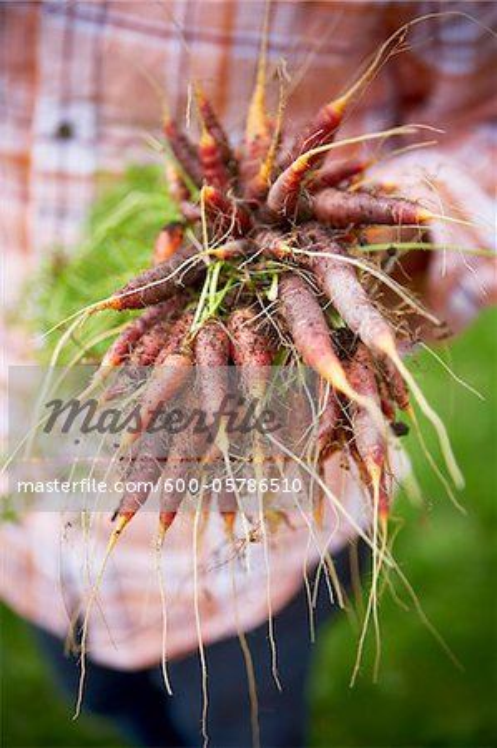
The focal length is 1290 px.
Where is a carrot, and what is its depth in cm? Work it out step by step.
Position in the image: (368, 426)
Endpoints: (358, 346), (383, 521)
Apparent size = √((383 − 358)² + (521 − 346)²) = 177 px
Physical size ≈ 9.5 cm
Depth = focal length × physical size / apparent size = 1290 × 9.5 / 177 = 69.2 cm
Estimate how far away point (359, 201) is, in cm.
74.3
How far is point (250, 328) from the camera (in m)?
0.717
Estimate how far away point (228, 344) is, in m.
0.720
